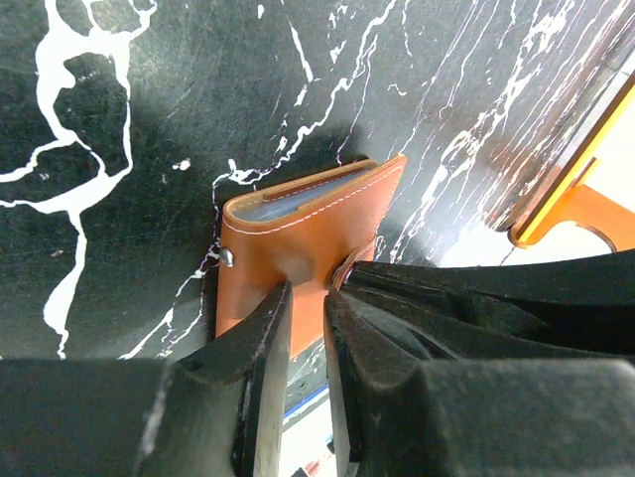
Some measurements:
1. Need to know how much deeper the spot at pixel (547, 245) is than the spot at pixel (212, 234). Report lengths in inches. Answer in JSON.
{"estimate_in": 22.5}
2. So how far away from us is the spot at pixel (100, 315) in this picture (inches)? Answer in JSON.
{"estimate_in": 4.4}
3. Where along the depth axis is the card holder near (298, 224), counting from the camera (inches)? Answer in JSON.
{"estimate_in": 4.6}
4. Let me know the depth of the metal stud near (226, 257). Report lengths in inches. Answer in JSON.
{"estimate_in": 4.8}
